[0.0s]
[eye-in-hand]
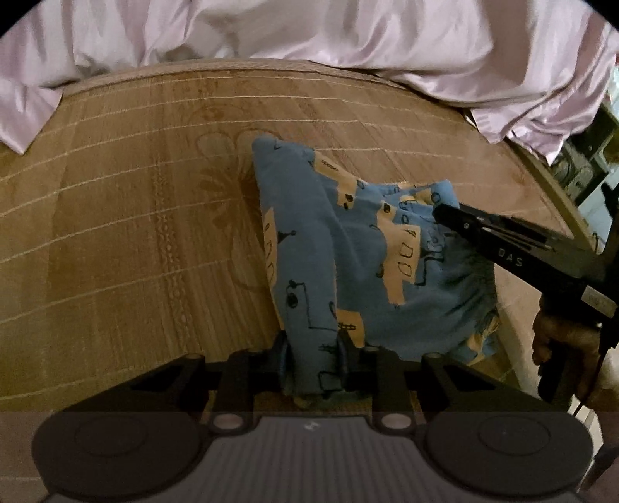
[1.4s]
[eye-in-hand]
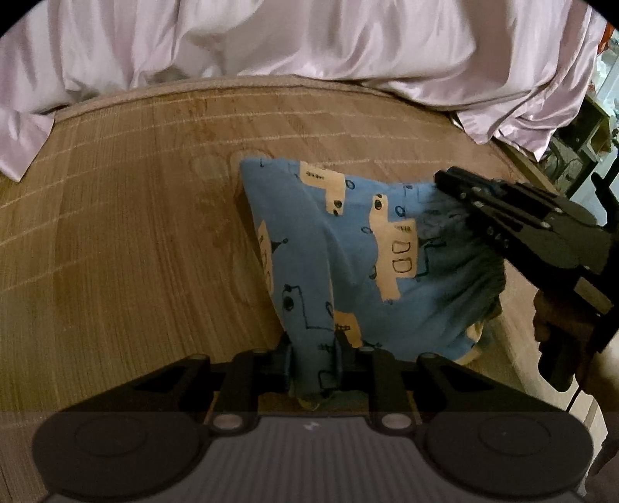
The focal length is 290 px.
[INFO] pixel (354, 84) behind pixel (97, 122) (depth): 23.9 cm.
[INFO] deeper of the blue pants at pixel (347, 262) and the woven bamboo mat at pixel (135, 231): The woven bamboo mat.
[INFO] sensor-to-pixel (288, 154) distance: 32.0 cm.
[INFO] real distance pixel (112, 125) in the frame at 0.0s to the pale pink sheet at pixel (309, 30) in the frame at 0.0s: 37.3 cm.
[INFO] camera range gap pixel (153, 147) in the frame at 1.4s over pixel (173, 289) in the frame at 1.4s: 7.5 cm.
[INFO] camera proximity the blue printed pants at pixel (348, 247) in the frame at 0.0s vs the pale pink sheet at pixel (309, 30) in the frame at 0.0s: The blue printed pants.
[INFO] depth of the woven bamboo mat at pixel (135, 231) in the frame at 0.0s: 19.2 cm.
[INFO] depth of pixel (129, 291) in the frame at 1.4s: 18.2 cm.
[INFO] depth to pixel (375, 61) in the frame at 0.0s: 44.5 cm.
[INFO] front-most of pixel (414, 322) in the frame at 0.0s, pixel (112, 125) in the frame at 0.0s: Pixel (414, 322) in the frame at 0.0s.
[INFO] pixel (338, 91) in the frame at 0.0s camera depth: 40.8 cm.
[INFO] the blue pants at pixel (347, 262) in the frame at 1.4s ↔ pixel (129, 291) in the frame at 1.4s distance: 16.0 cm.
